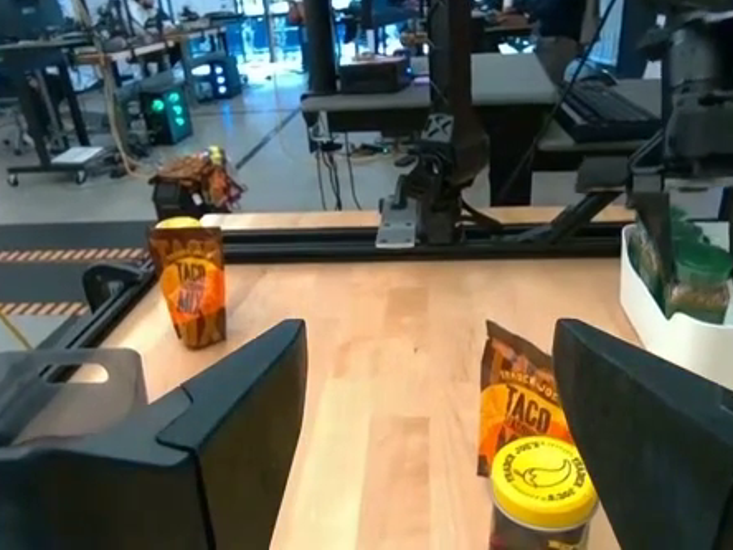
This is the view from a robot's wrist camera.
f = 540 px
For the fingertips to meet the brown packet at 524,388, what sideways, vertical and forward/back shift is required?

right by 7.9 centimetres / down by 13.4 centimetres / forward by 18.7 centimetres

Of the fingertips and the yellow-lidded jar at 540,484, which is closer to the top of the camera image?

the fingertips

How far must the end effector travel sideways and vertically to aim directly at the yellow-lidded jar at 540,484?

right by 6.4 centimetres / down by 12.8 centimetres

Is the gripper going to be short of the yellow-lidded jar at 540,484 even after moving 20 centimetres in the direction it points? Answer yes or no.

no

